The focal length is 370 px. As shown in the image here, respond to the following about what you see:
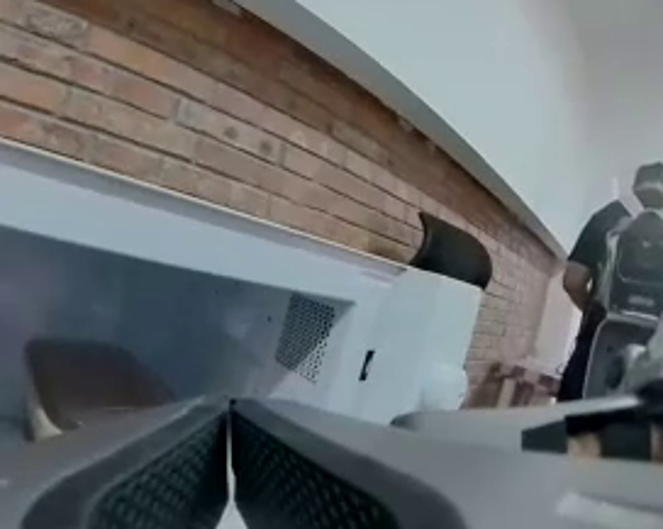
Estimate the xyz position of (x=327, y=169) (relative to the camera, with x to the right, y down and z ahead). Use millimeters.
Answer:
(-3, -222, 859)

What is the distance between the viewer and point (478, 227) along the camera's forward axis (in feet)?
5.011

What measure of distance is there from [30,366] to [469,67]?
49.80 inches

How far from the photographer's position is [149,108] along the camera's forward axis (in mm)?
534

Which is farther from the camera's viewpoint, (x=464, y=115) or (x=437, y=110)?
(x=464, y=115)

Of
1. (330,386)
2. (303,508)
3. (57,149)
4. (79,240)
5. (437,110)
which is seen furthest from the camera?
(437,110)

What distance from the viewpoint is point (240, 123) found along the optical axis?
2.191ft

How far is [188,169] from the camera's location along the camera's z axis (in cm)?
60.6

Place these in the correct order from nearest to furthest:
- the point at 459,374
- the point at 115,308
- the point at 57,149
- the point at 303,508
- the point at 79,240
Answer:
the point at 303,508
the point at 79,240
the point at 459,374
the point at 115,308
the point at 57,149

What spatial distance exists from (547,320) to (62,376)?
292.7 cm

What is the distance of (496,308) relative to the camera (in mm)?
1800

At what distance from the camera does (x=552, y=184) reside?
184.5cm

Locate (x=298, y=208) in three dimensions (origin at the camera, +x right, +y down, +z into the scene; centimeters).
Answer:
(-6.9, -12.3, 80.9)

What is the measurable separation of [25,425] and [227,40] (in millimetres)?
705

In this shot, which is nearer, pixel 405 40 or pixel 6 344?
pixel 6 344

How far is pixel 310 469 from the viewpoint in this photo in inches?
3.16

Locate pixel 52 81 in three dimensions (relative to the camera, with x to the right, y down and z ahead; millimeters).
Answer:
(-414, -282, 409)

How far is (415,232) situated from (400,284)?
3.033 feet

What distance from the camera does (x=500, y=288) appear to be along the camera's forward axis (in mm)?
1816

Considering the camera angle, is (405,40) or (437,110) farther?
(437,110)

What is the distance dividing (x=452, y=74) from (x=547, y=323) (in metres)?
2.183

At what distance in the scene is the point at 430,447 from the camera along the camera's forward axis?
8.5 cm

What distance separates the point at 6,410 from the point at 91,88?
19.35 inches
